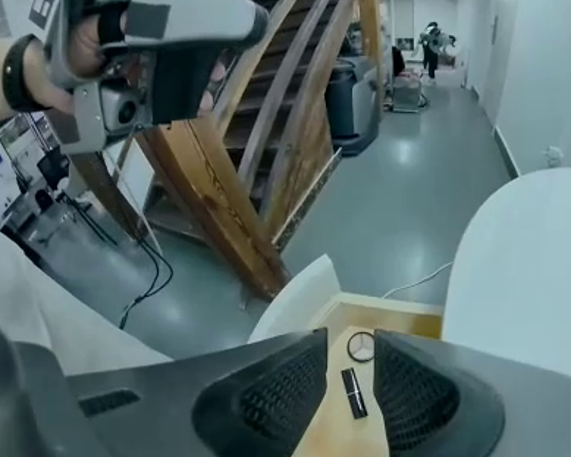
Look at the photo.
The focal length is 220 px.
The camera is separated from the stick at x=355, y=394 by 0.266 meters.
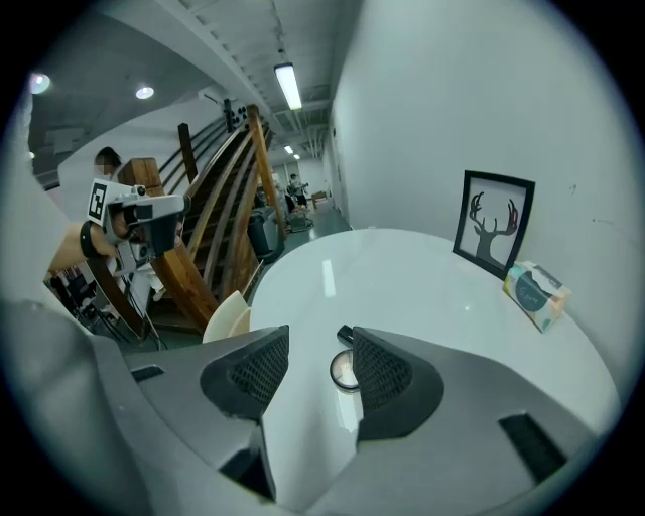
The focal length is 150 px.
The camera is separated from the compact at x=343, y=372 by 0.157 meters.
